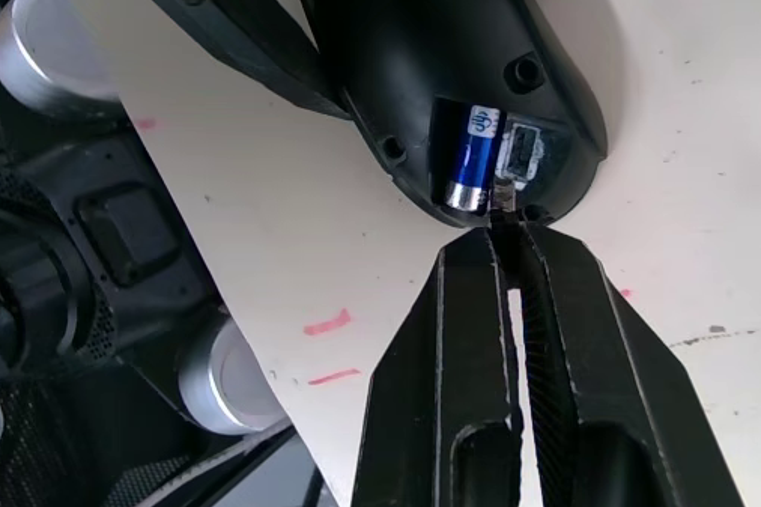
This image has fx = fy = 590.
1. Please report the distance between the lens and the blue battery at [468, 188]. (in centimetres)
About 15.9 cm.
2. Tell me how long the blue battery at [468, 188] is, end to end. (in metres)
Somewhere around 0.029 m.
